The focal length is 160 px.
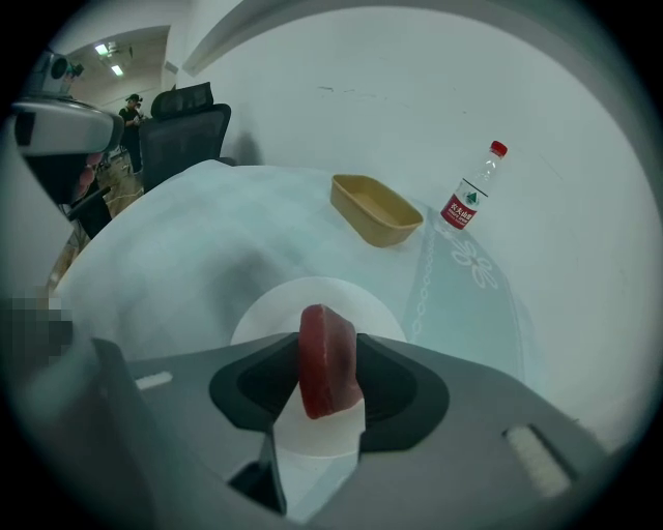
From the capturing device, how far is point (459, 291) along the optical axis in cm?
21.9

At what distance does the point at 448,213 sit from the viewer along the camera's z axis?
0.284m

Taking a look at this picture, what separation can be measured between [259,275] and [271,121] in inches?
34.21

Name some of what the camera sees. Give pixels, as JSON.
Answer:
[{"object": "white plate", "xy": [310, 301]}, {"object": "small water bottle", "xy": [471, 190]}]

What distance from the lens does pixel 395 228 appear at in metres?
0.206

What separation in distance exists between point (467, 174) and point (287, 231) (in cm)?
48.0

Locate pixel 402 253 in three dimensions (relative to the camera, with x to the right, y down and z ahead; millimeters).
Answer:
(116, -15, 246)

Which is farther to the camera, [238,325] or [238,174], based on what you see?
[238,174]

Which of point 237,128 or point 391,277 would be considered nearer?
point 391,277

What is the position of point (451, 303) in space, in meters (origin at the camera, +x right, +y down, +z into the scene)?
(0.180, 0.063, 0.199)

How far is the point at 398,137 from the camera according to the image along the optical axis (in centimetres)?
37.2

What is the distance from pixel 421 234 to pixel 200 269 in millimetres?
373

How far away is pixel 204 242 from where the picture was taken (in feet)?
0.571

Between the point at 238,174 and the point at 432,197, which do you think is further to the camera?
the point at 432,197

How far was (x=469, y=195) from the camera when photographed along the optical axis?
230mm

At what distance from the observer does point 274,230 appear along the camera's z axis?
21.6 centimetres

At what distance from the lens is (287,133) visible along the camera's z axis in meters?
0.589

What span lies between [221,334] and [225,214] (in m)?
0.185
